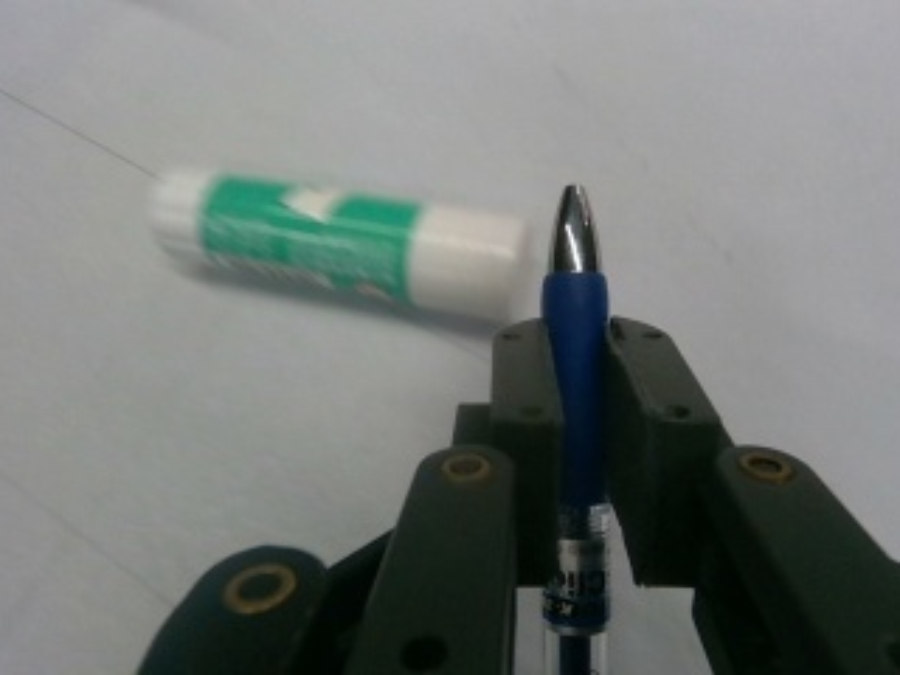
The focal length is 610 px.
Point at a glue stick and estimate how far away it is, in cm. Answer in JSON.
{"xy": [333, 254], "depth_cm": 14.9}
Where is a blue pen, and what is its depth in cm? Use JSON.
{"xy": [577, 324], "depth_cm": 10.1}
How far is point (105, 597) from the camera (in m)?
0.155
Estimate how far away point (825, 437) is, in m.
0.147
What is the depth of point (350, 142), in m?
0.183
